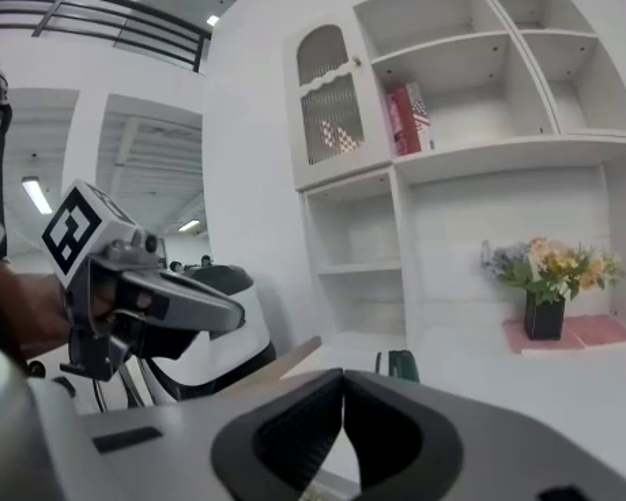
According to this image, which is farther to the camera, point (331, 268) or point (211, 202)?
point (211, 202)

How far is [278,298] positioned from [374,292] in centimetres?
55.9

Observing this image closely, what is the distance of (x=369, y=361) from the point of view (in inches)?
19.34

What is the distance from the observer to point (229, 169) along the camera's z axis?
51.11 inches

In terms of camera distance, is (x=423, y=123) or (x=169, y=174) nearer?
(x=423, y=123)

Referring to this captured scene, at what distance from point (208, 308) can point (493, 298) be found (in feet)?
2.514

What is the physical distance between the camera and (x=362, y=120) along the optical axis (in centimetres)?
48.9

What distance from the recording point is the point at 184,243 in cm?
537.1

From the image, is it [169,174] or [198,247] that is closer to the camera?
[169,174]

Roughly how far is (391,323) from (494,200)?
0.561m

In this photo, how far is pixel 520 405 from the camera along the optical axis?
0.190 m

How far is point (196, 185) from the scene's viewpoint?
350.6cm

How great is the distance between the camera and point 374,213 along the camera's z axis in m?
0.753

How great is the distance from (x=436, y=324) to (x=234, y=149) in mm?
1448

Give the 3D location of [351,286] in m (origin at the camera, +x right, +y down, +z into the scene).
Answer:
(0.153, 0.144, 0.801)

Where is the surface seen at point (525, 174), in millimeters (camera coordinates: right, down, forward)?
(647, -264, 427)

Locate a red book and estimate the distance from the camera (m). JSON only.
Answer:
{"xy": [406, 119], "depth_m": 0.496}

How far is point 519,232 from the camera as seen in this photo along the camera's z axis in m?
0.454
